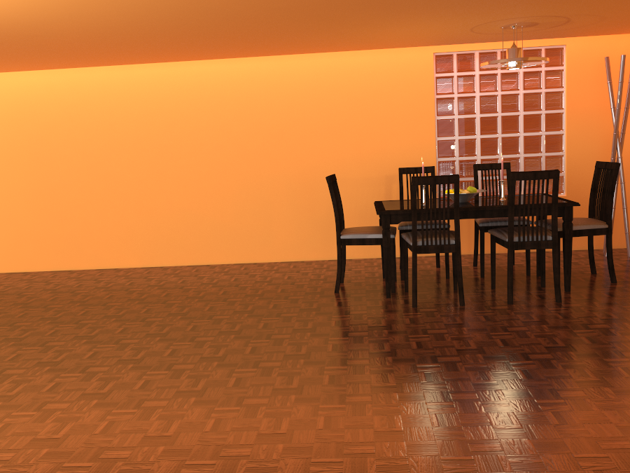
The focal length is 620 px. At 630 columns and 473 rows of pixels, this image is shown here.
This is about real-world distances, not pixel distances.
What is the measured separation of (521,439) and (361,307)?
183 cm

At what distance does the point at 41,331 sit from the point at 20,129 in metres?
2.49

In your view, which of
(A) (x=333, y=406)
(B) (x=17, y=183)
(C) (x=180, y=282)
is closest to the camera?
(A) (x=333, y=406)

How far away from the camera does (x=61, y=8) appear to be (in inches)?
114

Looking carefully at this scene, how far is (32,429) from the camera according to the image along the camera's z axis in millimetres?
2402

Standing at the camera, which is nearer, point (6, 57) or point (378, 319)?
point (378, 319)

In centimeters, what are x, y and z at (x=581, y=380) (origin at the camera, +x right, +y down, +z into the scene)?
(110, 59, 257)

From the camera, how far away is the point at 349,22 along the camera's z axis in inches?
143

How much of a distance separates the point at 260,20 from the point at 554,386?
239 centimetres

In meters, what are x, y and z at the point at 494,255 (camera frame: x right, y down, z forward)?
(1.19, 0.12, 4.11)

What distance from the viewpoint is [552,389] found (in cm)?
250

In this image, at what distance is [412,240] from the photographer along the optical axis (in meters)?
3.77

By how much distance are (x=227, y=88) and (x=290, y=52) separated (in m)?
0.85

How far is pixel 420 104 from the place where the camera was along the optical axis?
521 cm

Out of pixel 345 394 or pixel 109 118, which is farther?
pixel 109 118

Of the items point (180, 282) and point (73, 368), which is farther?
point (180, 282)

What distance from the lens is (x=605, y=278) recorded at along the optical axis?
4.27 metres

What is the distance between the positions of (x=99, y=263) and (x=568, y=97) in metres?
4.31

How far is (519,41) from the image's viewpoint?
5.08 metres

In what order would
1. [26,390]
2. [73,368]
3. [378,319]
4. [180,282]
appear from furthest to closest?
[180,282], [378,319], [73,368], [26,390]

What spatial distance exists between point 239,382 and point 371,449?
0.84 metres

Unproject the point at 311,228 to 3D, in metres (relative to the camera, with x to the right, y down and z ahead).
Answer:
(-0.03, -0.07, 5.43)

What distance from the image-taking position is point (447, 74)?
17.0 ft
